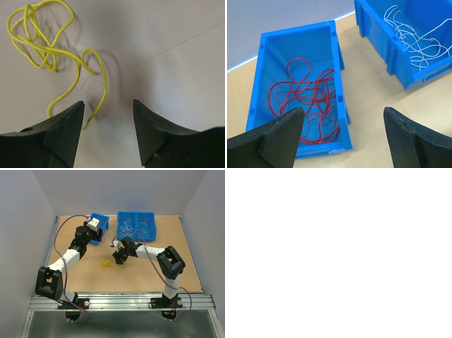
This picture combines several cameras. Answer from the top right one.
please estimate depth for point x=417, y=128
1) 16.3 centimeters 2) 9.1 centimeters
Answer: 2)
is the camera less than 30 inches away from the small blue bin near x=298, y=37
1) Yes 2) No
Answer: 1)
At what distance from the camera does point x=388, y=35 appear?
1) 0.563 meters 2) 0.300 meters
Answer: 2)
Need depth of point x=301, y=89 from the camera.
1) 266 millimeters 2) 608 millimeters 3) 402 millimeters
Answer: 3)
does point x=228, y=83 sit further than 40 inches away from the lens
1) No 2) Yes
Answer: 1)
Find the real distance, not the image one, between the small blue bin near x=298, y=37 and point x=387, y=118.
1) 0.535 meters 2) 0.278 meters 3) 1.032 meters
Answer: 2)
